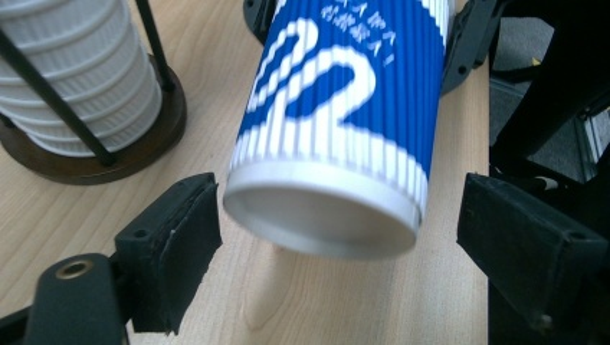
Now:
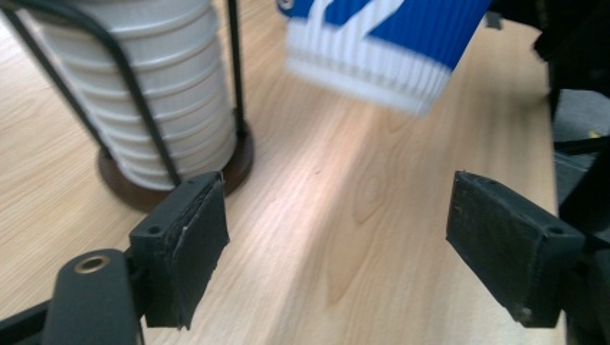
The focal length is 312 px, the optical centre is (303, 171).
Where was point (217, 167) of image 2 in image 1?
[144, 126]
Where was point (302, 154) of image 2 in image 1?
[240, 104]
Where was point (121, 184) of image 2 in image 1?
[32, 156]
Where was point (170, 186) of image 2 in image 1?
[87, 153]
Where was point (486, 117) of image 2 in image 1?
hidden
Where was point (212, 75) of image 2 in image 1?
[109, 20]
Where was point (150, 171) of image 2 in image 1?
[59, 138]
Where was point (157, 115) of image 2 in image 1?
[45, 74]
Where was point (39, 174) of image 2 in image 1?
out of view
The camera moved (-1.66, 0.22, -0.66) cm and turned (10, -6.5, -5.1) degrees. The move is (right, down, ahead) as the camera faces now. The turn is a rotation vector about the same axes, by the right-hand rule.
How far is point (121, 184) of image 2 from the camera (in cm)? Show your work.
In image 1: (32, 156)
Lens distortion: small
Without the rotation = (32, 156) rotated by (-10, 6.5, 5.1) degrees = (88, 189)
Disparity in x = 88 - 121 = -33 px
Pixels from centre = 88 - 303 = -215 px
Depth = (focal length * move right - pixels from centre * move ahead) / disparity = (312 * (-1.66) - (-215) * (-0.66)) / (-33) = (-517.92 - 141.9) / (-33) = -659.82 / (-33) = 20.0 cm
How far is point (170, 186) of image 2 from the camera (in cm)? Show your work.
In image 1: (87, 153)
Lens distortion: small
Without the rotation = (87, 153) rotated by (-10, 6.5, 5.1) degrees = (136, 191)
Disparity in x = 136 - 170 = -34 px
Pixels from centre = 136 - 303 = -167 px
Depth = (focal length * move right - pixels from centre * move ahead) / disparity = (312 * (-1.66) - (-167) * (-0.66)) / (-34) = (-517.92 - 110.22) / (-34) = -628.14 / (-34) = 18.5 cm
